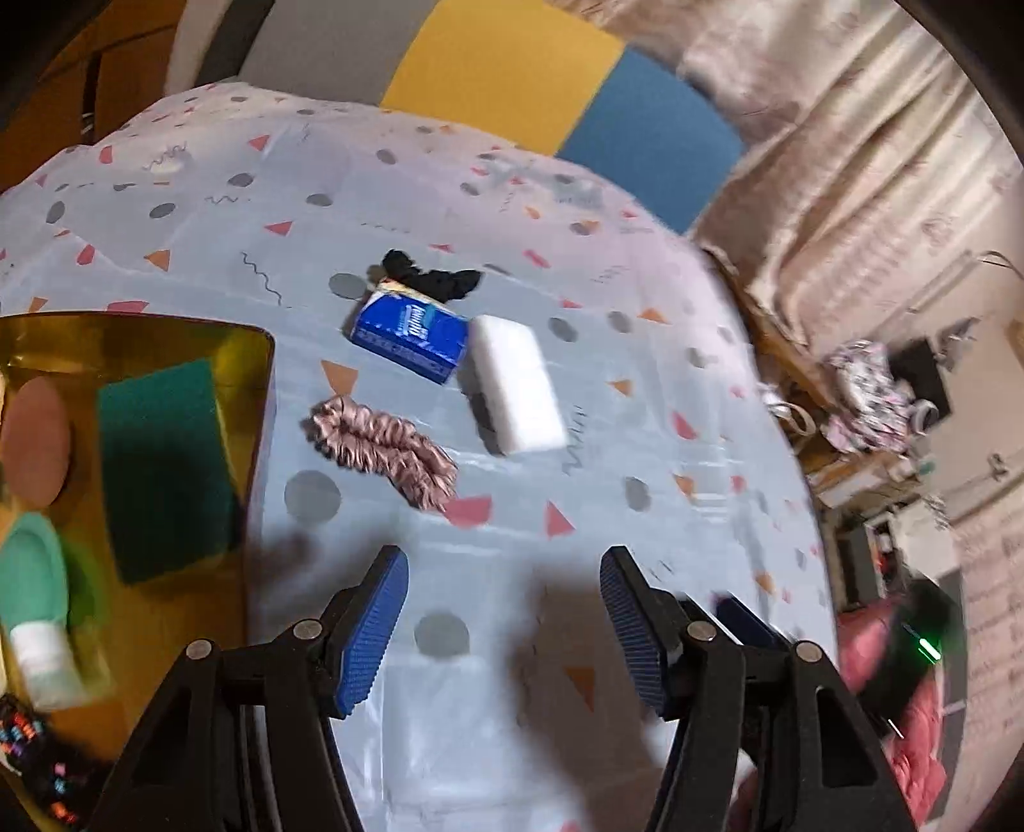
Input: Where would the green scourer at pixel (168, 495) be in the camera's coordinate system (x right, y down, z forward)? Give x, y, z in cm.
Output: (-14.0, 2.1, 11.9)
